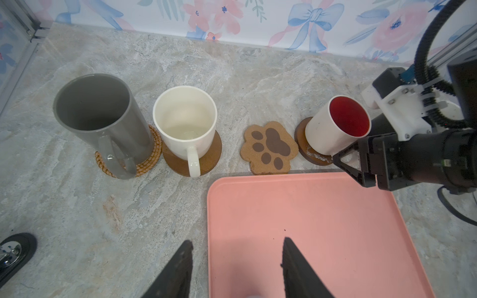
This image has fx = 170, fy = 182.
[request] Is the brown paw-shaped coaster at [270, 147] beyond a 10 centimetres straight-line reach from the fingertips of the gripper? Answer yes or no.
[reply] Yes.
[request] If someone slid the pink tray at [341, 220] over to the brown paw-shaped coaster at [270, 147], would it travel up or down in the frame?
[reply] Up.
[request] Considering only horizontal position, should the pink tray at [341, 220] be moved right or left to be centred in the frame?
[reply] Left.
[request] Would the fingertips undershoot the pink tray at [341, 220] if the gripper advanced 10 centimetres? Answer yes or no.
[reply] Yes.
